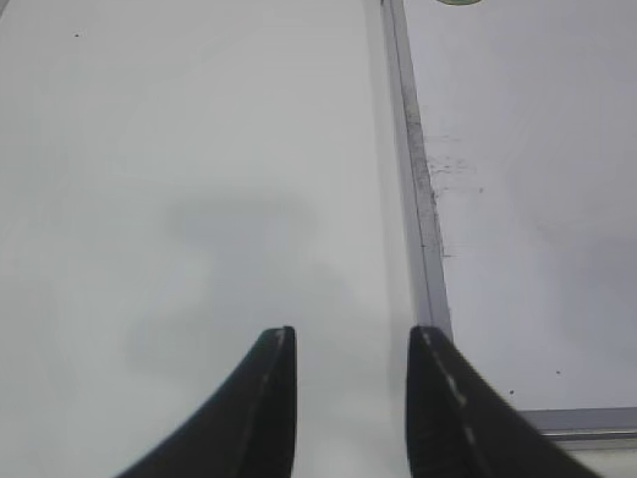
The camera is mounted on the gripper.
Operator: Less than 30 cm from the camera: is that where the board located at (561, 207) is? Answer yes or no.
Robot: no
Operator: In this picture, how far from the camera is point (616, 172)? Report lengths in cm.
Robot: Its depth is about 39 cm.
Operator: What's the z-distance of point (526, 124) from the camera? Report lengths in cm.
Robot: It's 42 cm away.
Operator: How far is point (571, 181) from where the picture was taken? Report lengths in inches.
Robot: Somewhere near 15 in.
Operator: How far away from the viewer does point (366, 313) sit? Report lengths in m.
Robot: That's 0.35 m.
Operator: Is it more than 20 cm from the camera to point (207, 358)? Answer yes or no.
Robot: yes
